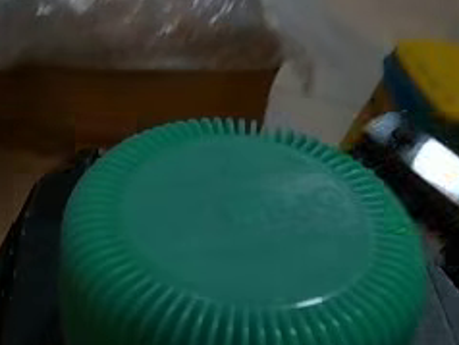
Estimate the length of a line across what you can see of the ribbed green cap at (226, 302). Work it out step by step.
Real size ≈ 3.0 cm
Endpoints: (60, 271), (411, 337)
Size in the image = √((411 - 60)² + (337 - 271)²) = 357 px
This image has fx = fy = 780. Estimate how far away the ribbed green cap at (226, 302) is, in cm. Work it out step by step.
Distance = focal length · real size / size in the image = 780 · 3.0 / 357 = 6.6 cm
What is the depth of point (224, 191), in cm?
7.1
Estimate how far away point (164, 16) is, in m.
0.98
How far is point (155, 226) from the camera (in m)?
0.07
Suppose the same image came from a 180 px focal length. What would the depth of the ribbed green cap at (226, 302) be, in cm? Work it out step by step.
Distance = focal length · real size / size in the image = 180 · 3.0 / 357 = 1.5 cm
